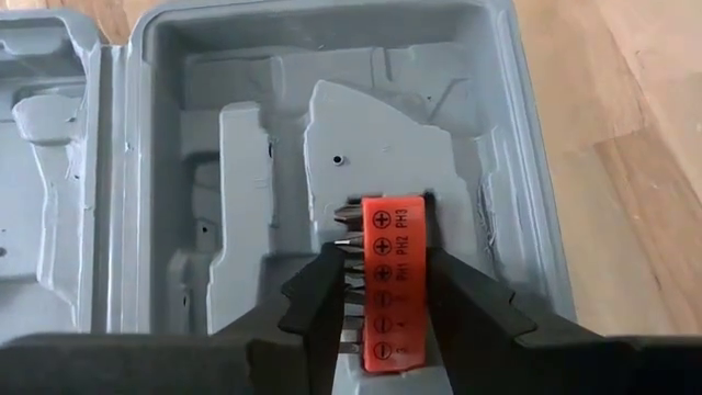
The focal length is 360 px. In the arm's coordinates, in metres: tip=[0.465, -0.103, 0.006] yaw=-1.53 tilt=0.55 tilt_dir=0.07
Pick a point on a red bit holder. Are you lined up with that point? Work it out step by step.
Red bit holder: pixel (392, 275)
Where the gripper would land: (386, 263)
Gap right in the picture ≈ 0.000 m
Gap up in the picture ≈ -0.004 m
Picture right, in the arm's axes = (cos(yaw), sin(yaw)) = (cos(-1.53), sin(-1.53)) = (0.041, -0.999)
Picture up, in the arm's axes = (-sin(yaw), cos(yaw)) = (0.999, 0.041)
Move = gap right * picture right + gap up * picture up = 0.000 * (0.041, -0.999) + (-0.004) * (0.999, 0.041) = (-0.004, 0.000) m
New position = tip + move = (0.465, -0.103) + (-0.004, 0.000) = (0.461, -0.103) m
Length of the move = sqrt((-0.004)^2 + 0.000^2) = 0.004 m
Lined up (within 0.02 m)? 0.004 < 0.02, so yes
